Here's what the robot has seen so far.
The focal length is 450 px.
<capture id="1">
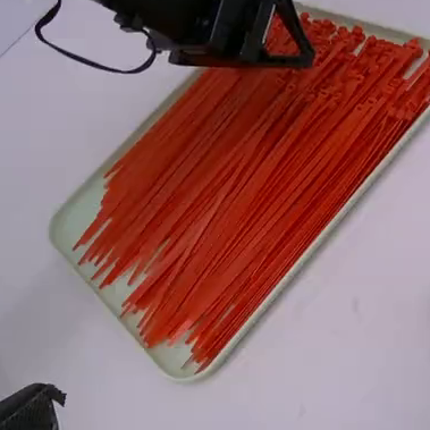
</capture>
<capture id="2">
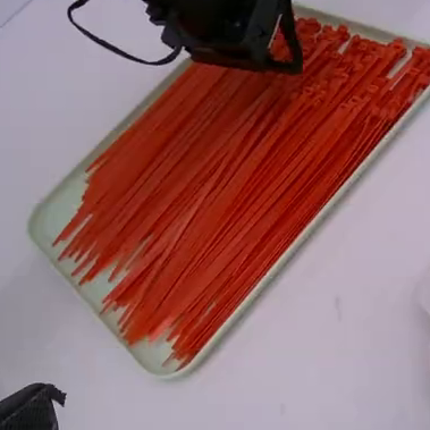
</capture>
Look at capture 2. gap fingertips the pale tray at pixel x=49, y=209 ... 17.1 inches
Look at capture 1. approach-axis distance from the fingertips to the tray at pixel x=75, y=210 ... 14.3 inches
